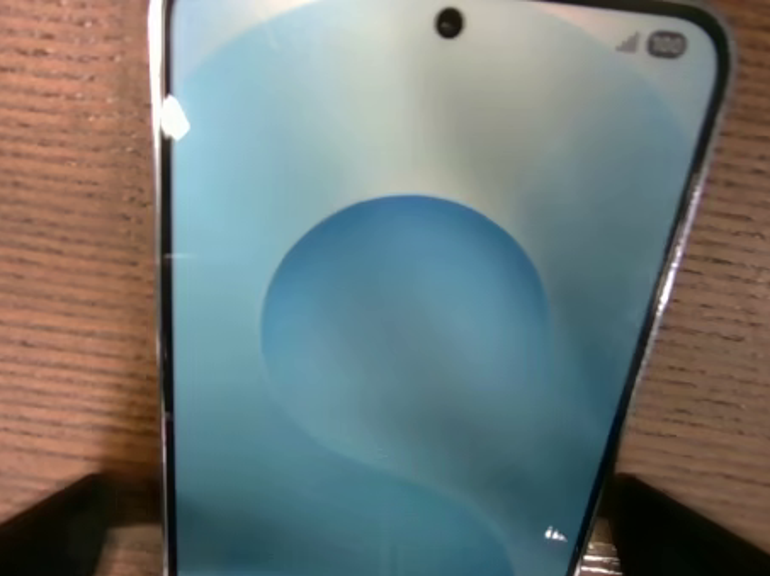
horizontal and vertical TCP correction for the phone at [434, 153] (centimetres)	1.0 right, 5.8 up
